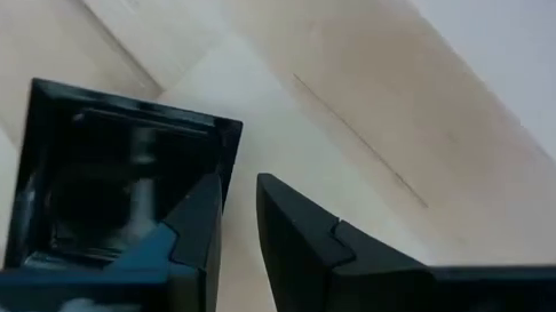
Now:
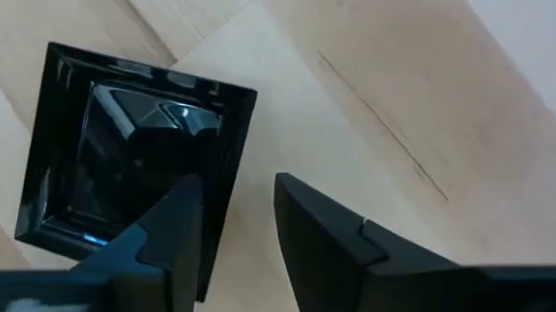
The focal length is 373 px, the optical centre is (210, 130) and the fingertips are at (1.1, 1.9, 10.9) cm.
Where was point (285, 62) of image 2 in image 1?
[264, 87]
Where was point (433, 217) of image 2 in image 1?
[414, 223]
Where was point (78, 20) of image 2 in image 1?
[70, 59]
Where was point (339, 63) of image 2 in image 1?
[314, 85]
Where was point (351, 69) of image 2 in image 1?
[327, 89]
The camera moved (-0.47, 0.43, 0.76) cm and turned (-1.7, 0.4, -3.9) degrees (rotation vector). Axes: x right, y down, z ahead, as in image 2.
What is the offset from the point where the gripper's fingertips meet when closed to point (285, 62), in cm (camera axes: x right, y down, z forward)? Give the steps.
Match in image 1: (264, 87)
Lens distortion: small
Without the rotation = (264, 87) rotated by (1.7, -0.4, 3.9) degrees = (265, 80)
Parallax in x = 265 - 285 = -20 px
Pixels from centre = 265 - 210 = 55 px
Depth = (focal length · move right - pixels from centre · move ahead) / parallax = (373 · (-0.47) - 55 · 0.76) / (-20) = (-175.31 - 41.8) / (-20) = -217.11 / (-20) = 10.9 cm
Right of the camera = (x - centre x) · depth / focal length = (285 - 210) · 10.9 / 373 = 2.2 cm
Down from the camera = (y - centre y) · depth / focal length = (62 - 130) · 10.9 / 373 = -2.0 cm
Offset = (right, down, depth) - fingertips = (2.2, -2.0, 10.9) - (1.1, 1.9, 10.9) = (1.1, -3.9, 0.0) cm
Between the fingers? no
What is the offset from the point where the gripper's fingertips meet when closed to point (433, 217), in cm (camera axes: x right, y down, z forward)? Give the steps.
Match in image 1: (414, 223)
Lens distortion: small
Without the rotation = (414, 223) rotated by (1.7, -0.4, 3.9) degrees = (403, 224)
Parallax in x = 403 - 433 = -30 px
Pixels from centre = 403 - 210 = 193 px
Depth = (focal length · move right - pixels from centre · move ahead) / parallax = (373 · (-0.47) - 193 · 0.76) / (-30) = (-175.31 - 146.68) / (-30) = -321.99 / (-30) = 10.7 cm
Right of the camera = (x - centre x) · depth / focal length = (433 - 210) · 10.7 / 373 = 6.4 cm
Down from the camera = (y - centre y) · depth / focal length = (217 - 130) · 10.7 / 373 = 2.5 cm
Offset = (right, down, depth) - fingertips = (6.4, 2.5, 10.7) - (1.1, 1.9, 10.9) = (5.3, 0.6, -0.2) cm
Between the fingers? no
